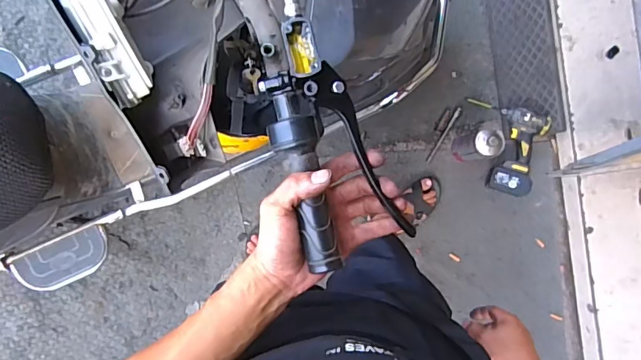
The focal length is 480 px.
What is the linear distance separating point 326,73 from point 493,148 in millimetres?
988

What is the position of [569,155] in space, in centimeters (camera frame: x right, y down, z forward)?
(76.9, -7.6, 147.0)

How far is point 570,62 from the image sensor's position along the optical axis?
1.451m

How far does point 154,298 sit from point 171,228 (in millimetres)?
219

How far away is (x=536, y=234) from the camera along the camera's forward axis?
150.8 centimetres

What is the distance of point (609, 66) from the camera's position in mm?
1470

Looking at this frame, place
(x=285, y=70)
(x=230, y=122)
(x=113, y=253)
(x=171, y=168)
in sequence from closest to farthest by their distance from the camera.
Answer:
1. (x=285, y=70)
2. (x=171, y=168)
3. (x=230, y=122)
4. (x=113, y=253)

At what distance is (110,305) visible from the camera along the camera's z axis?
1417 millimetres

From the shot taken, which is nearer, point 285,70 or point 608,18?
point 285,70

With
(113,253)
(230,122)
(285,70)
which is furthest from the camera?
(113,253)

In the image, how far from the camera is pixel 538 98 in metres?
1.489

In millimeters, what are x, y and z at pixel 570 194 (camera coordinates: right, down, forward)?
(772, 44, 1468)

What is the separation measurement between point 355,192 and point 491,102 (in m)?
1.173

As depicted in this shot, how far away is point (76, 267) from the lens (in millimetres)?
1011

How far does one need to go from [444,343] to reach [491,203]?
107.6 cm

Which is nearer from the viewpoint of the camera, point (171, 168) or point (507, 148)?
point (171, 168)

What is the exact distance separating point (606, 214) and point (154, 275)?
137.3cm

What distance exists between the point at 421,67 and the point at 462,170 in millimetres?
666

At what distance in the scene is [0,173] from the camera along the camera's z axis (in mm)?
690

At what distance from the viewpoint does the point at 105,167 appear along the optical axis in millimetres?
1019

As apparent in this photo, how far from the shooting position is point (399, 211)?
1.513 feet

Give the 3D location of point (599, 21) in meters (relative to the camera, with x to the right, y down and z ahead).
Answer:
(0.859, -0.488, 1.465)
